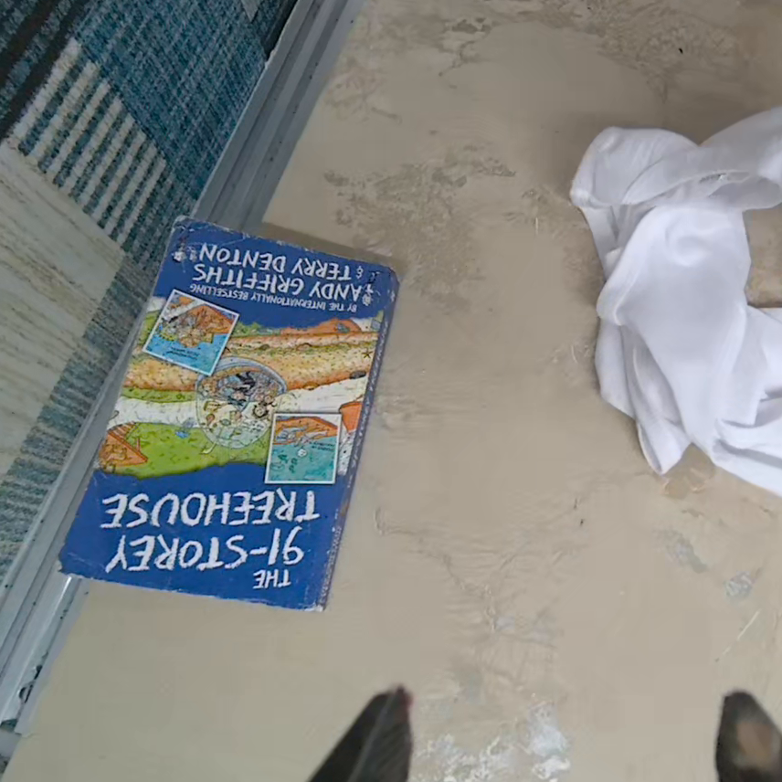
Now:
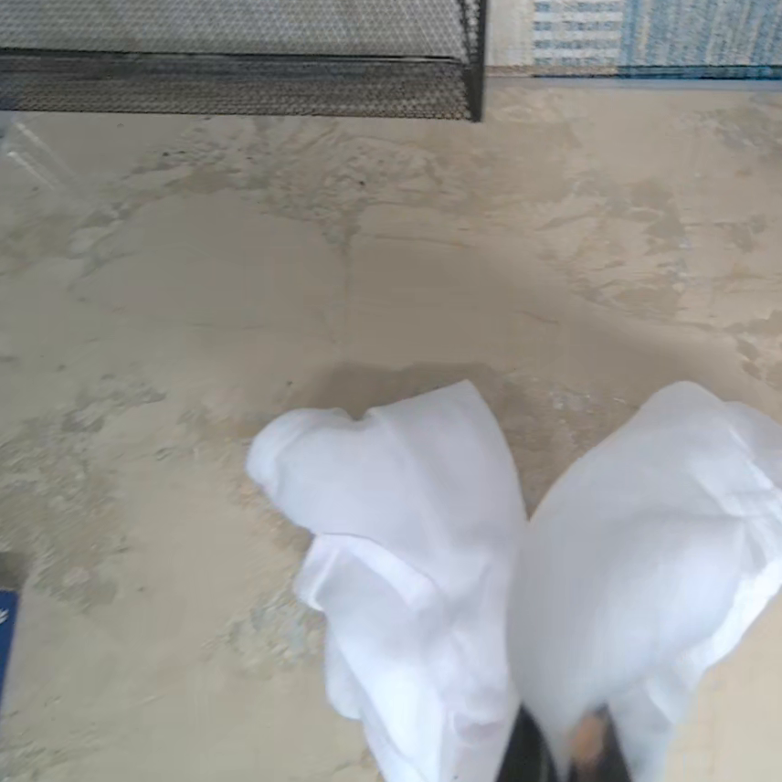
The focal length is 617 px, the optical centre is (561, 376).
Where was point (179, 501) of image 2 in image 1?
[523, 253]
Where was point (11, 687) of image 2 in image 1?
[390, 351]
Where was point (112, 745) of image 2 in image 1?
[466, 412]
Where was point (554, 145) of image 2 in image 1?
out of view
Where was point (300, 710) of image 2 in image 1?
[609, 425]
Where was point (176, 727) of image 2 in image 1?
[515, 412]
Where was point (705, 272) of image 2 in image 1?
out of view
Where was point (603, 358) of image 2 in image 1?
out of view
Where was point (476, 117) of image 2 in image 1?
out of view
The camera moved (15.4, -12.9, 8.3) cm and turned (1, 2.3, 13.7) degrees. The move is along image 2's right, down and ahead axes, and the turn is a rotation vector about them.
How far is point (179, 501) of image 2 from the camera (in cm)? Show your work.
Match in image 1: (523, 253)
Lens distortion: small, but non-square pixels can throw off triangulation
Depth by eye ≈ 34.9 cm
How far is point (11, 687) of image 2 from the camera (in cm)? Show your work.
Match in image 1: (390, 351)
Lens distortion: small, but non-square pixels can throw off triangulation
Depth by eye ≈ 31.5 cm
